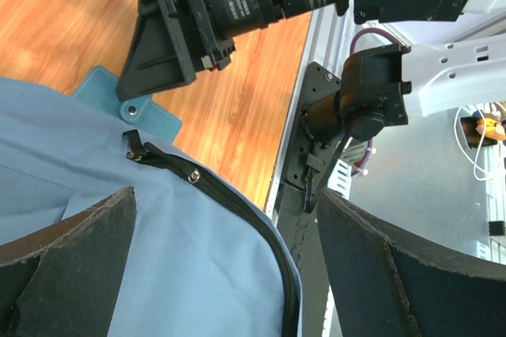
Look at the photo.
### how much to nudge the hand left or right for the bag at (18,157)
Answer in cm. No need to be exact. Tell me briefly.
Around 14 cm to the left.

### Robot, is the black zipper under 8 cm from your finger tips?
no

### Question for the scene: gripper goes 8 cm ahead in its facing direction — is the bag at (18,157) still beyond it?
no

